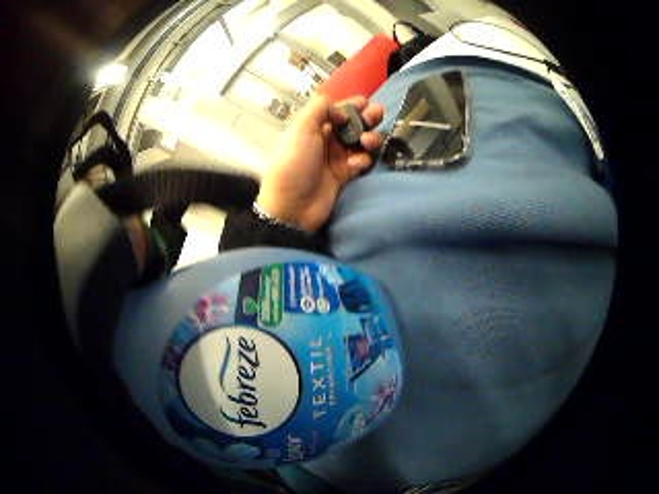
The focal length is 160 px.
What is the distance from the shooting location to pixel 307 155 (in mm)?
140

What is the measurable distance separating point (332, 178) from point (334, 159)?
23 mm

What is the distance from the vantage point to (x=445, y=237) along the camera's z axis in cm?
8.8

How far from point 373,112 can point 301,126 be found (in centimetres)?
8.9

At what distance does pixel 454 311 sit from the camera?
0.073 metres

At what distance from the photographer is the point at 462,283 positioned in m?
0.076

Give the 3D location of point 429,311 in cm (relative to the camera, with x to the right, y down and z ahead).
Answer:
(5.9, 4.6, 8.4)

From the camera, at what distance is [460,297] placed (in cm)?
7.4

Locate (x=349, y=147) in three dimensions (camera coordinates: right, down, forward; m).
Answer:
(0.018, -0.113, 0.183)

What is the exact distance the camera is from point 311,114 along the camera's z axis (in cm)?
12.7

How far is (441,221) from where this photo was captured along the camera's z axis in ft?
0.285

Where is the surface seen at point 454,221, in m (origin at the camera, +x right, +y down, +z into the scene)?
(0.071, -0.009, 0.080)

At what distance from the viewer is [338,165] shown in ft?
0.603

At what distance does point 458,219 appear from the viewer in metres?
0.078
